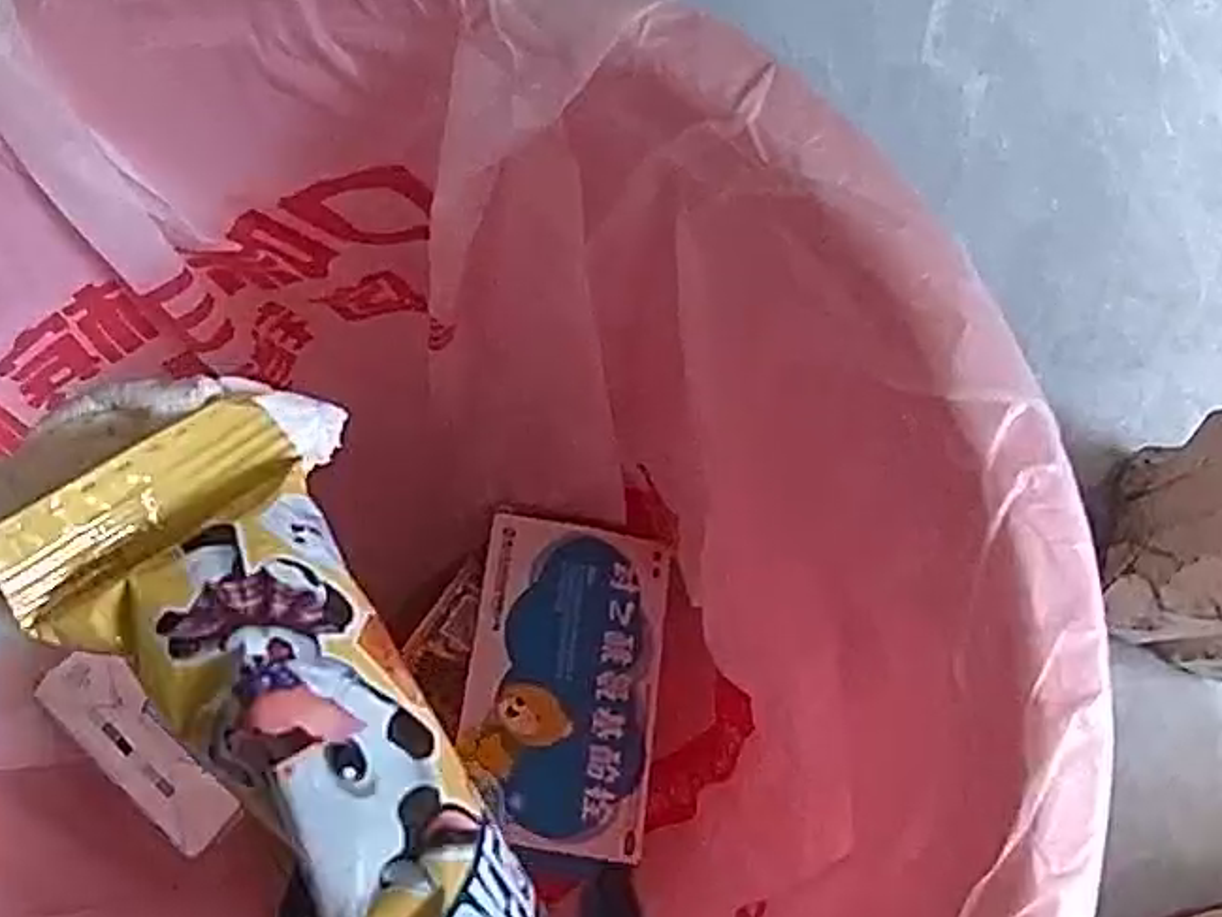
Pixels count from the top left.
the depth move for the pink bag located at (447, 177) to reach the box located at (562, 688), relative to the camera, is farther
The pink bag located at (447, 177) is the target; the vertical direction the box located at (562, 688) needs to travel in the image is up.
